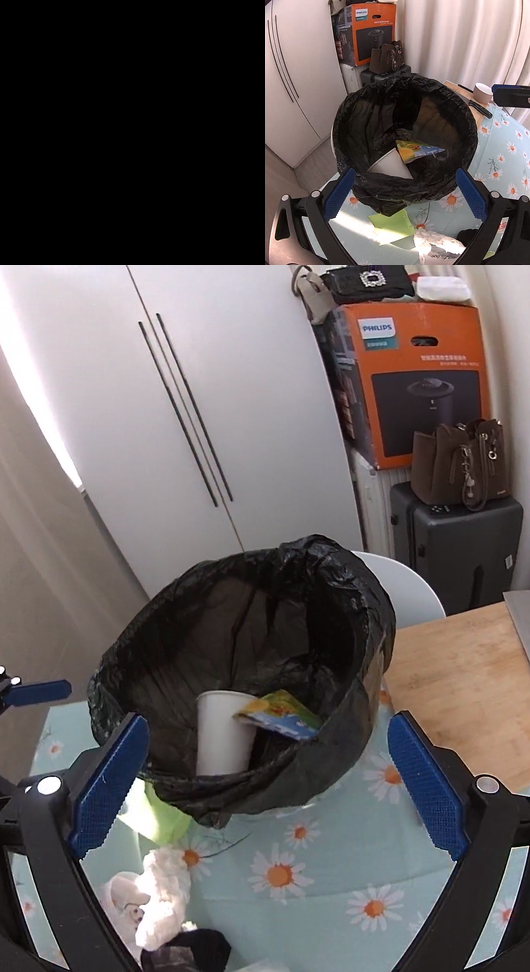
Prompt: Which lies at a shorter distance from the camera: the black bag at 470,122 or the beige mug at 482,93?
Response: the black bag

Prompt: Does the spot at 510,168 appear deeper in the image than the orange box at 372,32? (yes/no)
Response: no

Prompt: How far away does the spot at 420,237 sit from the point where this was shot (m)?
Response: around 0.183 meters

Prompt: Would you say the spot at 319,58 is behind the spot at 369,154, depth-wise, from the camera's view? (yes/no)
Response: yes

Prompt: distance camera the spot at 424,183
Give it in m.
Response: around 0.123 meters

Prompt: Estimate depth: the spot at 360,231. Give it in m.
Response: around 0.220 meters

